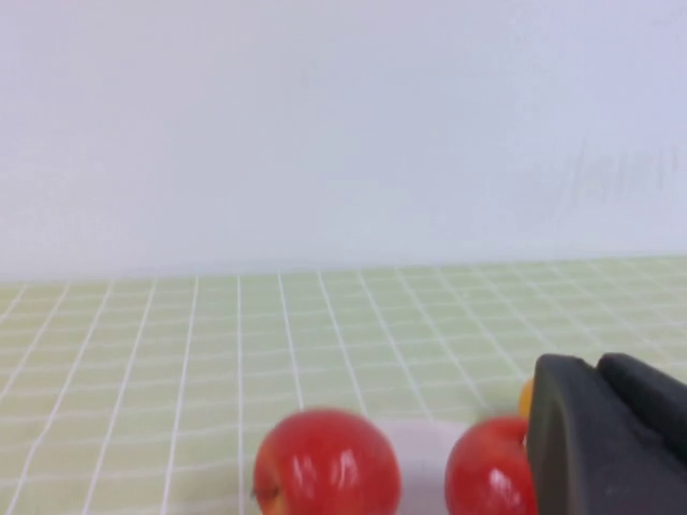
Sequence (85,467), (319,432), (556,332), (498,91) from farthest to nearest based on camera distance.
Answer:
(498,91) > (556,332) > (85,467) > (319,432)

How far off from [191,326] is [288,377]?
0.140m

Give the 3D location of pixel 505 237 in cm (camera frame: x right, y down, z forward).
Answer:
(20.0, -3.4, 78.6)

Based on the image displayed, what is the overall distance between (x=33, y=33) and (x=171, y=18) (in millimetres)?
133

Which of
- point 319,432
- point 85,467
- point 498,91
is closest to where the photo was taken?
point 319,432

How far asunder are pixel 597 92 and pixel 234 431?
543 mm

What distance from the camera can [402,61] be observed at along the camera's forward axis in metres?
0.687

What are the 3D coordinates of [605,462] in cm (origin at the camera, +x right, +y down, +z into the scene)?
(3.1, 2.3, 7.6)

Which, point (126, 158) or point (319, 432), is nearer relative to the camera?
point (319, 432)

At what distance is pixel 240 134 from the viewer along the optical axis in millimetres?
698

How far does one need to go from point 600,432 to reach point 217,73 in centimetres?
64.6

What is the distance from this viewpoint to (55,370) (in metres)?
0.564

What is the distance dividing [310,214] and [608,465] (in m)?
0.677

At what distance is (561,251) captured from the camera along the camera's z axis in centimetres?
80.2

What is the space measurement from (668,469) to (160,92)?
2.190 ft

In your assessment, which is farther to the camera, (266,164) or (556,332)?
(266,164)

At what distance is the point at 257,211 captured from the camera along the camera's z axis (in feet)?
2.415

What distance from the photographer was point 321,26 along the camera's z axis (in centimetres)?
66.3

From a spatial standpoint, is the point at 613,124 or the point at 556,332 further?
the point at 613,124

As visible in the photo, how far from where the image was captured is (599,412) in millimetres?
89

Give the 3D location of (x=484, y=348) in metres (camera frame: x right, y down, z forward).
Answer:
(0.132, 0.075, 0.591)

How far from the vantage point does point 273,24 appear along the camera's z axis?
0.657 m

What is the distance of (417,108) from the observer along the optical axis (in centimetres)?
71.0
